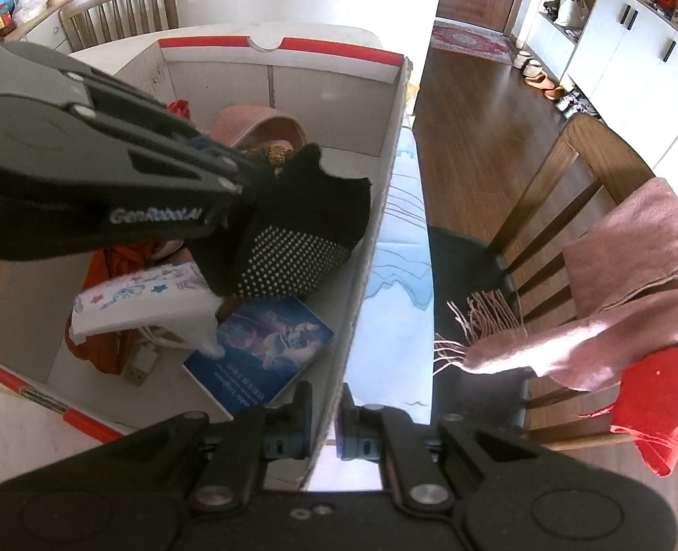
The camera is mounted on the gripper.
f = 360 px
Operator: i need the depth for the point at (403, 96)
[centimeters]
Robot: The depth is 19.3 cm.
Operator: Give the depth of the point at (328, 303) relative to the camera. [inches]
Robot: Its depth is about 8.7 in.
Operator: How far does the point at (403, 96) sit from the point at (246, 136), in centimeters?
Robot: Around 12.4 cm, point to point.
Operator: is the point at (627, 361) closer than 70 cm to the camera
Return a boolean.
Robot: True
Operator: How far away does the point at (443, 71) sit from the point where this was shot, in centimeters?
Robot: About 183.2 cm from the camera.
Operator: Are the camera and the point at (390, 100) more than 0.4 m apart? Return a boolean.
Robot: False
